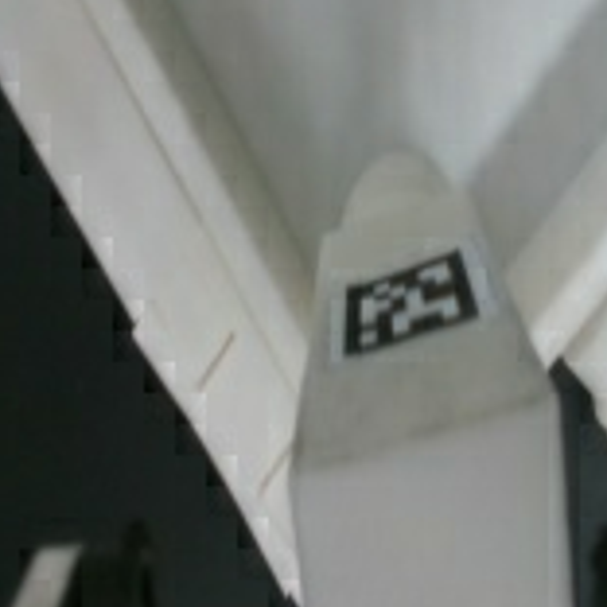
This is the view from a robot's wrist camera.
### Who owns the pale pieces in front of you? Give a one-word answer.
Unknown

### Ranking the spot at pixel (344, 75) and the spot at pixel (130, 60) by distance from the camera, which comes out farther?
spot at pixel (344, 75)

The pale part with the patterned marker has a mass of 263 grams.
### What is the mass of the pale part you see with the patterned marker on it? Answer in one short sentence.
Its mass is 263 grams.

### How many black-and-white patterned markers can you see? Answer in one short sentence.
I can see one black-and-white patterned marker.

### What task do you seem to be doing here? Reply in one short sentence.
I seem to be handling or positioning pale parts, perhaps to assemble something.

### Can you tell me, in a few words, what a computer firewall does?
Filters network traffic

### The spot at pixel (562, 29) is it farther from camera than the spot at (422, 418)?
yep

